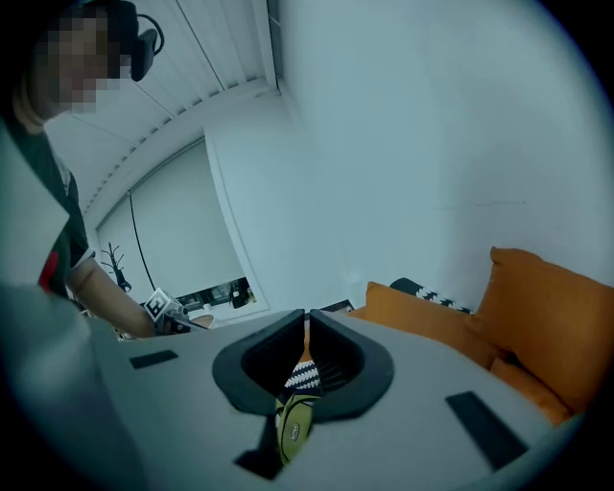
The surface at [428, 287] closer than the surface at [335, 281]? Yes or no?
Yes.
Depth to the surface at [345, 266], please. I need it in m.
1.30 metres.
quick q: the surface at [274, 308] under 0.65 metres from the cam? Yes or no?
No.
Judging from the image, how far is the surface at [274, 308] from the surface at [305, 153], in m?
1.55 metres.
How far into the scene is the surface at [296, 147], counting from the camera, in m?
1.24 metres.
Report the depth value at the surface at [305, 153]. I need it in m.
1.25 metres.
How far into the scene is the surface at [296, 151], counting from the camera, in m?
1.24 metres.
